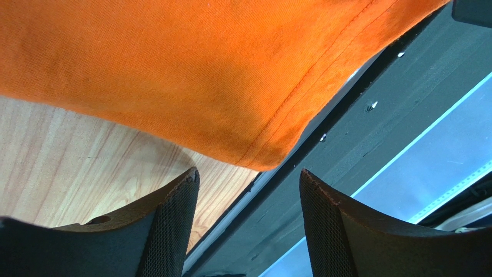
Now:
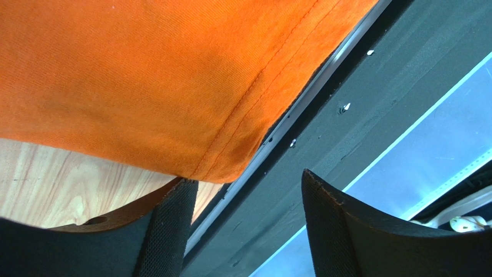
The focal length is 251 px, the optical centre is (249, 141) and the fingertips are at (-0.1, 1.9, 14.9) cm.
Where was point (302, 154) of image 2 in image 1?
[329, 149]
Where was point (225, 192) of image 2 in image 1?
[252, 185]
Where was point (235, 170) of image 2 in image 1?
[277, 158]
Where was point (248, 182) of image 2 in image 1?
[276, 175]
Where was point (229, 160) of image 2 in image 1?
[274, 148]
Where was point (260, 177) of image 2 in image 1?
[290, 169]
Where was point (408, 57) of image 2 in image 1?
[432, 60]
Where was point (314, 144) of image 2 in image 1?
[341, 140]
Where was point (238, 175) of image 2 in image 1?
[278, 164]
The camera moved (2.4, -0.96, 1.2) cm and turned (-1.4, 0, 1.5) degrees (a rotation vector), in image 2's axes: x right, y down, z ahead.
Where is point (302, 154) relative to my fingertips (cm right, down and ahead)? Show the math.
Same point in image 1: (329, 149)
Lens distortion: small
With the camera's turn undone = (329, 149) rotated by (1.4, 0, -1.5) degrees = (329, 141)
Parallax in x = 329 - 302 = 27 px
Pixels from centre = 329 - 249 = 80 px
Depth = (focal length · move right - pixels from centre · move ahead) / parallax = (251 · 2.4 - 80 · 1.2) / 27 = (602.4 - 96) / 27 = 506.4 / 27 = 18.8 cm
Right of the camera = (x - centre x) · depth / focal length = (302 - 249) · 18.8 / 251 = 4.0 cm
Down from the camera = (y - centre y) · depth / focal length = (154 - 141) · 18.8 / 251 = 1.0 cm
From the fingertips = (right, down, depth) - fingertips = (4.0, 1.0, 18.8) - (-0.1, 1.9, 14.9) = (4.1, -0.9, 3.9) cm
Between the fingers? no
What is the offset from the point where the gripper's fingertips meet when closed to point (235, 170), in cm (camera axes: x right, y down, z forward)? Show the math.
Same point in image 1: (277, 158)
Lens distortion: small
With the camera's turn undone = (277, 158) rotated by (1.4, 0, -1.5) degrees = (277, 151)
Parallax in x = 277 - 235 = 42 px
Pixels from centre = 277 - 249 = 28 px
Depth = (focal length · move right - pixels from centre · move ahead) / parallax = (251 · 2.4 - 28 · 1.2) / 42 = (602.4 - 33.6) / 42 = 568.8 / 42 = 13.5 cm
Right of the camera = (x - centre x) · depth / focal length = (235 - 249) · 13.5 / 251 = -0.8 cm
Down from the camera = (y - centre y) · depth / focal length = (170 - 141) · 13.5 / 251 = 1.6 cm
From the fingertips = (right, down, depth) - fingertips = (-0.8, 1.6, 13.5) - (-0.1, 1.9, 14.9) = (-0.7, -0.3, -1.4) cm
Between the fingers? maybe
